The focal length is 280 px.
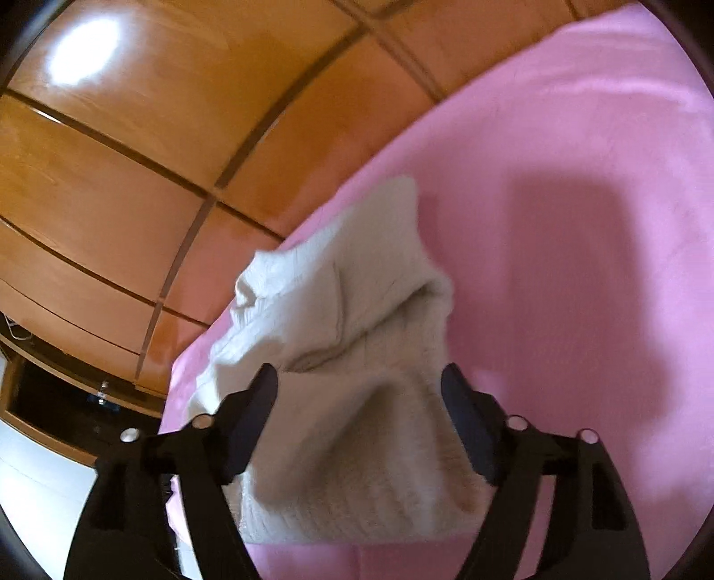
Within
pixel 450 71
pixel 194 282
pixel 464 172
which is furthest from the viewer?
pixel 194 282

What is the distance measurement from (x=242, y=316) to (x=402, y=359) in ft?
0.960

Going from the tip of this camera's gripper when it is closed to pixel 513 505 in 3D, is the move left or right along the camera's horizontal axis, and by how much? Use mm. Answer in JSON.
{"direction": "right", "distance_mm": 36}

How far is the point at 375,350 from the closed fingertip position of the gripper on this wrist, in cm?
5.9

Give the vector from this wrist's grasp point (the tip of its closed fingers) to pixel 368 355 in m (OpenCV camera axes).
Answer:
(0.008, 0.003, 0.059)

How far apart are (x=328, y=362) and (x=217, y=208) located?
36.7 cm

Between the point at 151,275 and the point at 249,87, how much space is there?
0.464 metres

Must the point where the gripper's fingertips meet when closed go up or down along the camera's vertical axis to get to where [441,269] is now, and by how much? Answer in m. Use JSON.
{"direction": "up", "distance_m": 0.059}

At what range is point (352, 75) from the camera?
0.280 metres

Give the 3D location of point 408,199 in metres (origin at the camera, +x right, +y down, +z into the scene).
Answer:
(0.044, -0.081, 0.213)

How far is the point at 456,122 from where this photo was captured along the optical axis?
26.2 centimetres

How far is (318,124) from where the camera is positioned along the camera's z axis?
336mm

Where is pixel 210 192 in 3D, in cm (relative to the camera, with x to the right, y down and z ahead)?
(-24.3, -17.9, 39.2)

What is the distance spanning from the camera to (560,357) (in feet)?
0.378

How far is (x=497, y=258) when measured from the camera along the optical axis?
169 mm

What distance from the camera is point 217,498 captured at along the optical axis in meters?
0.047

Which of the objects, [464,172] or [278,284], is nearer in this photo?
[464,172]

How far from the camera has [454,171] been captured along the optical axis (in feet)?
0.766

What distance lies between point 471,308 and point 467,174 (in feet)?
0.436

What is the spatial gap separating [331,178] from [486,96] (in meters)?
0.268

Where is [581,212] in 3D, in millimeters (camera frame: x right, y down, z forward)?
(149, -57, 129)

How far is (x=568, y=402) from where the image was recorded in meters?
0.102

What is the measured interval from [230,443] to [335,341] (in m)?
0.137

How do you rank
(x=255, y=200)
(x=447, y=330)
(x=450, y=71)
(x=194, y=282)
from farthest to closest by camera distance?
(x=194, y=282) > (x=255, y=200) > (x=450, y=71) > (x=447, y=330)

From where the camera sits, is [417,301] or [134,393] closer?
[417,301]

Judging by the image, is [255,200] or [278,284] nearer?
[278,284]

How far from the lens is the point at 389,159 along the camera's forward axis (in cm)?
33.2
